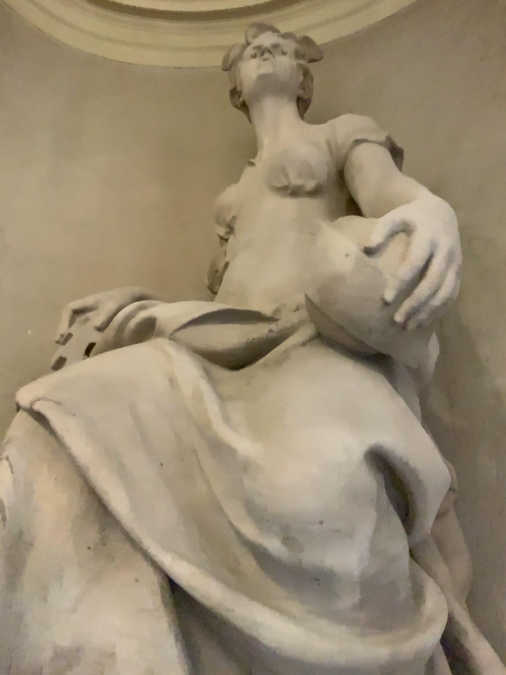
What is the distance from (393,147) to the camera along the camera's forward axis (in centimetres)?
219

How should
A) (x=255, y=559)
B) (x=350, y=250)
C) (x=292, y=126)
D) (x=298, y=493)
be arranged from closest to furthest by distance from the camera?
(x=298, y=493) → (x=255, y=559) → (x=350, y=250) → (x=292, y=126)

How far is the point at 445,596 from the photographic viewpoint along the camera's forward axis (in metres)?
1.44

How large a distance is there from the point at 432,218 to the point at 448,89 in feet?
5.90

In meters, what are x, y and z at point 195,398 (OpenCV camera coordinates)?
(-0.13, 0.14, 1.29)

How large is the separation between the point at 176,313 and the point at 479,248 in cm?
141

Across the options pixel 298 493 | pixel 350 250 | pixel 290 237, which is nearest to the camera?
pixel 298 493

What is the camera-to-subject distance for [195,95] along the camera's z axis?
3459 mm

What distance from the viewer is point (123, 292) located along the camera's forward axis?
90.3 inches

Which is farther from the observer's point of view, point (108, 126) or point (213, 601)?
point (108, 126)

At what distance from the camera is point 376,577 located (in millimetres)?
1127

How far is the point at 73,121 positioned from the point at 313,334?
7.98ft

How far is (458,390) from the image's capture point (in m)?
2.17

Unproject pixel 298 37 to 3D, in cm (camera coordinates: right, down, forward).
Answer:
(21, -144, 273)

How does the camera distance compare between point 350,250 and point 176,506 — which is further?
point 350,250

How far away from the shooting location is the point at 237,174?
3.18 metres

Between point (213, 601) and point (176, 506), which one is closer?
point (213, 601)

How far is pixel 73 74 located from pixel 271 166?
1.87 metres

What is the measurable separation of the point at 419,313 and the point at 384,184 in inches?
27.5

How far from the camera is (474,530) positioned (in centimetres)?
194

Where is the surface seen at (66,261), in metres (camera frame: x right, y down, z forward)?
(-0.95, -0.38, 2.86)

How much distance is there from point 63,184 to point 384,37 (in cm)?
194

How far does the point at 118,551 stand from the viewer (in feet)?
3.70
